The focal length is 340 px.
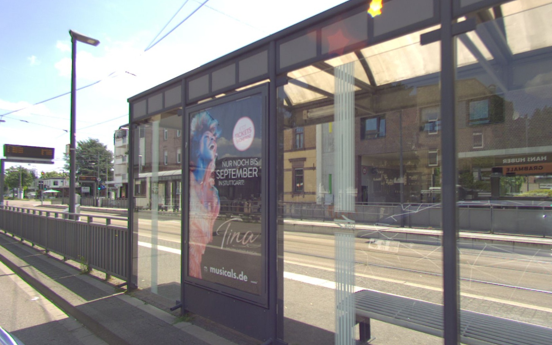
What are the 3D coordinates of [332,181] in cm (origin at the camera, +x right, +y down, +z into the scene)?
(39, 6, 232)

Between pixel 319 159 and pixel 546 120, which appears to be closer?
pixel 319 159

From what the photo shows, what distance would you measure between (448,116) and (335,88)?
0.80 m

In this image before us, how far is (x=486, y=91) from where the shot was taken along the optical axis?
328 centimetres

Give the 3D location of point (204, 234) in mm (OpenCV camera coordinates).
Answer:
(-2944, 2516, 14110)

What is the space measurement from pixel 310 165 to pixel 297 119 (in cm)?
35

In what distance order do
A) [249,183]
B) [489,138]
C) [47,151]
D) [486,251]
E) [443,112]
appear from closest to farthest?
[443,112]
[249,183]
[486,251]
[47,151]
[489,138]

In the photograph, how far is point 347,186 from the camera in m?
2.34

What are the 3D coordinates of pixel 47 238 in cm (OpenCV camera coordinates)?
(-515, 144, 780)

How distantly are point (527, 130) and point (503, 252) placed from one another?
12.9 m

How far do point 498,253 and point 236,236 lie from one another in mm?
8828

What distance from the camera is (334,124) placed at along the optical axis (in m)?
2.37

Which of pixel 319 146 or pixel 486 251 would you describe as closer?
pixel 319 146

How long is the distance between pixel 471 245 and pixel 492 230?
2196 mm

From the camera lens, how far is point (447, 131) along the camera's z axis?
1.89 meters

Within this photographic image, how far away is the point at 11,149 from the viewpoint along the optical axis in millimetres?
13727

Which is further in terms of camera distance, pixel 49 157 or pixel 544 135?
pixel 544 135

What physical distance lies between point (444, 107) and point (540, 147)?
20.9m

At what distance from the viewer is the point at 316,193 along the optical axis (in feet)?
8.29

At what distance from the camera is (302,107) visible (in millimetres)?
2439

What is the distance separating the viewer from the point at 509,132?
62.2ft

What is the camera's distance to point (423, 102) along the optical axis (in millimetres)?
3737

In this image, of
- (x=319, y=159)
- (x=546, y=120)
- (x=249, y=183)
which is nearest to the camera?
(x=319, y=159)
